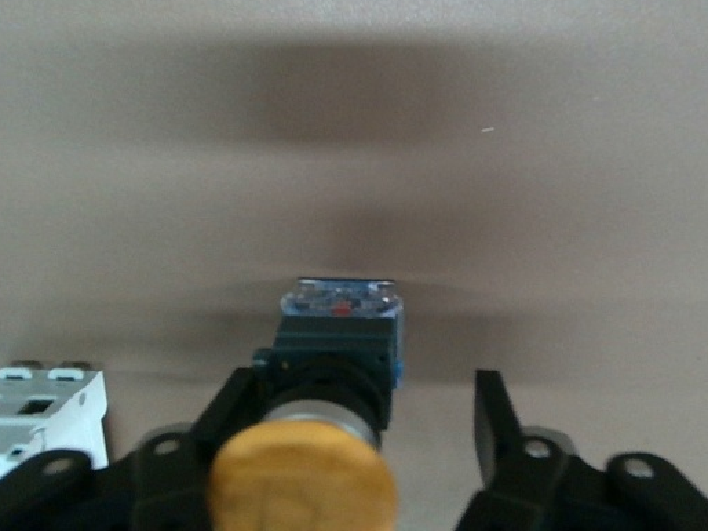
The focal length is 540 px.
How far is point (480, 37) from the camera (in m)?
0.15
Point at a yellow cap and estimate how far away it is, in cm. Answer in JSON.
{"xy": [285, 475], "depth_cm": 10.2}
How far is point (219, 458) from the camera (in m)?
0.10
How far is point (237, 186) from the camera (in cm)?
16.6
